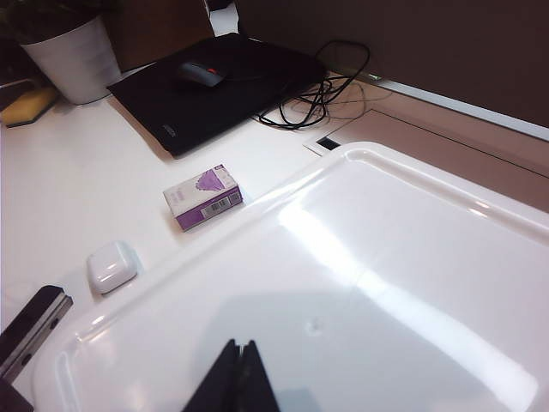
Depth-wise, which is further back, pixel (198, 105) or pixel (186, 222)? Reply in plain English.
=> It would be pixel (198, 105).
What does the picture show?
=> A white tray on a white desk, with a small purple and white box, a small white case, a computer mouse on a black pad, tangled black cables and a potted plant around it.
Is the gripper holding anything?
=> No, the gripper doesn't appear to be holding anything.
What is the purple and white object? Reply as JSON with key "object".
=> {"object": "small box"}
